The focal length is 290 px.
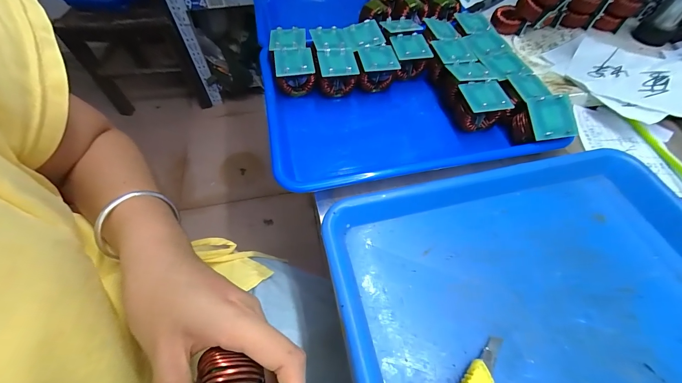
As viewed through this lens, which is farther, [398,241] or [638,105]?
[638,105]

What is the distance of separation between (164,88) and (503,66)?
1639 millimetres

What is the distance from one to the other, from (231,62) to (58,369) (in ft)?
4.92

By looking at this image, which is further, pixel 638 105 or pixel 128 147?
pixel 638 105

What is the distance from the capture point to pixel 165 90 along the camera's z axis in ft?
4.93

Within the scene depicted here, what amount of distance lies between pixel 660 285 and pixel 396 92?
1.081 feet

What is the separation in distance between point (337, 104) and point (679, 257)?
1.243ft

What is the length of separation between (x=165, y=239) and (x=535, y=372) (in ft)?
0.93

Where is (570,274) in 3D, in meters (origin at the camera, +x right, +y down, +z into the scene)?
(0.206, 0.074, 0.262)

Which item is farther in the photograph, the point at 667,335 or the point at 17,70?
the point at 667,335

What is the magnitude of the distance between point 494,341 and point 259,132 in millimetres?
1533

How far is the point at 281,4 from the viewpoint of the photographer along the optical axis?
1.938 ft

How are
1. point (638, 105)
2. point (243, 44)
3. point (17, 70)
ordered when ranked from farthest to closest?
point (243, 44) > point (638, 105) > point (17, 70)

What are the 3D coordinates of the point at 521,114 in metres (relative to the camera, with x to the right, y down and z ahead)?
(0.202, -0.086, 0.327)

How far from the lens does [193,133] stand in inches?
63.01

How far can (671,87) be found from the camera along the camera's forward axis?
1.132ft

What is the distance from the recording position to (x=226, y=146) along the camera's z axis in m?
1.64

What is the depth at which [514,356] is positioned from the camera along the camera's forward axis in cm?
22.2

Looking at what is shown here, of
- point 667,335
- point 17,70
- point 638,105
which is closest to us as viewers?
point 17,70

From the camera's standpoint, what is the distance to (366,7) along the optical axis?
0.43 meters

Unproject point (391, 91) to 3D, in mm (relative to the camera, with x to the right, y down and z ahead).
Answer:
(69, -138, 401)

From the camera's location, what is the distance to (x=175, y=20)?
3.731 ft

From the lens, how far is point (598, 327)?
236 mm
